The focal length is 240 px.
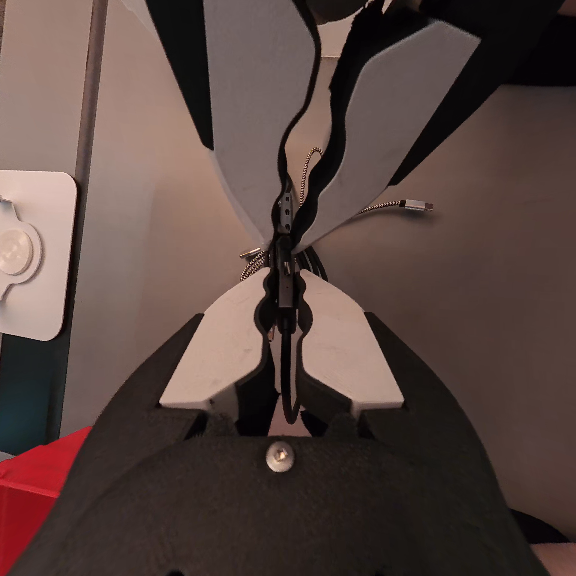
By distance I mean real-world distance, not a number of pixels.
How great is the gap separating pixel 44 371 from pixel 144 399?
0.401 m

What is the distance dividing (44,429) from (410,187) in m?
0.543

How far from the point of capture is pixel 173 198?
11.57 inches

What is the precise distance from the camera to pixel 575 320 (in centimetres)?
21.5

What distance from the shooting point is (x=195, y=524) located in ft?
0.135

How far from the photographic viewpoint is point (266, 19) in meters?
0.054

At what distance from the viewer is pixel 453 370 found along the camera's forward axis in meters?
0.234

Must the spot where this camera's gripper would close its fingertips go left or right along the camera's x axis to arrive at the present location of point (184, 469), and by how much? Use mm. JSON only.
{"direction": "left", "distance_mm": 20}

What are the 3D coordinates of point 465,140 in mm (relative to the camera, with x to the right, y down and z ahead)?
(172, -142, 234)

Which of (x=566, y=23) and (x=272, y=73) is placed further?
(x=566, y=23)

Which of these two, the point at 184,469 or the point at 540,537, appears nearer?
the point at 184,469

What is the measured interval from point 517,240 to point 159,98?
0.424m

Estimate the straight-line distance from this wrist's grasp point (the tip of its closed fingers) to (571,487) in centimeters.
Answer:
32.0

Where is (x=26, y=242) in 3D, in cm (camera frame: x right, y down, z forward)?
(-34.7, -6.0, 32.1)

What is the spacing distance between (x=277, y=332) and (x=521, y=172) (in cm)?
28.1

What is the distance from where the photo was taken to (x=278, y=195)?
90 millimetres

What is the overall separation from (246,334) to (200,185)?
261 mm

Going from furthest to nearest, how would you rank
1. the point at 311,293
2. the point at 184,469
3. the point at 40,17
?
1. the point at 40,17
2. the point at 311,293
3. the point at 184,469

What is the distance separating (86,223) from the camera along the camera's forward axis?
31.7 cm

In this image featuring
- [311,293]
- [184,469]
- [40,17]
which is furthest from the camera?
[40,17]

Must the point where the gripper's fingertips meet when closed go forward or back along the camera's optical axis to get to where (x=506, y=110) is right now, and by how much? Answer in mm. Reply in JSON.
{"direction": "forward", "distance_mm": 84}

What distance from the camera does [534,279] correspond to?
22.2cm

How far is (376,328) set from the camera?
0.287 ft

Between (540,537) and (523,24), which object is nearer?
(523,24)

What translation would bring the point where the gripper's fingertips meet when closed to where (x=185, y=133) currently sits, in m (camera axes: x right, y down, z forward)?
(-0.123, -0.177, 0.148)

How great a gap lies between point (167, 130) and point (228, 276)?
7.75 inches

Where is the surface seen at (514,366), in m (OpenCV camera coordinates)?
(0.210, 0.073, 0.224)
